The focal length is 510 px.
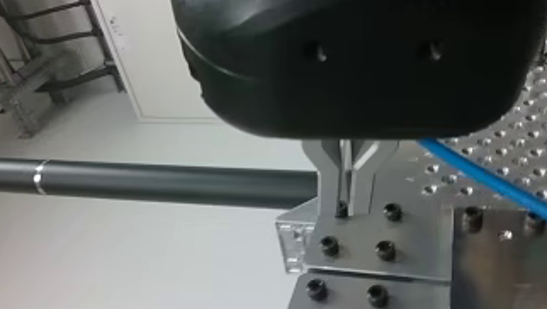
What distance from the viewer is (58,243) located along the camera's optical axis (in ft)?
4.692

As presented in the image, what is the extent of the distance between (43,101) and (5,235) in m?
0.700

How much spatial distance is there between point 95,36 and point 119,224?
2.755 feet

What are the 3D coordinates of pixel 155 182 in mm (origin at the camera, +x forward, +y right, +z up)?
(407, -91, -22)

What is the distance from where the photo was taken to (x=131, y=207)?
4.893 ft

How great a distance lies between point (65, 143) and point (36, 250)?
20.10 inches

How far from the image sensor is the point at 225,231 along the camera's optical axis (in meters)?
1.335

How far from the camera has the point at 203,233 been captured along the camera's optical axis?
1341 millimetres

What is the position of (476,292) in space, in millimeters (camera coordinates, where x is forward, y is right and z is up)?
(227, 92, -63)

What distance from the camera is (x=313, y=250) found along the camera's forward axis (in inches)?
10.80

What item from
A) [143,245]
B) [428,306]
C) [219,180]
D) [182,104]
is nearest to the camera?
[428,306]

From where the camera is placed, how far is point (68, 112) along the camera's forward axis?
2.037m

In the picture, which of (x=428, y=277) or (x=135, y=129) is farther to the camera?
(x=135, y=129)

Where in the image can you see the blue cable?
(535,206)

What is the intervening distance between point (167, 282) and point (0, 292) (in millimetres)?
442

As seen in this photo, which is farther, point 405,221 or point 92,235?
point 92,235

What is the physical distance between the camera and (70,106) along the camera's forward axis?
208.4cm

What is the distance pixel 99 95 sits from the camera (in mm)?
2107
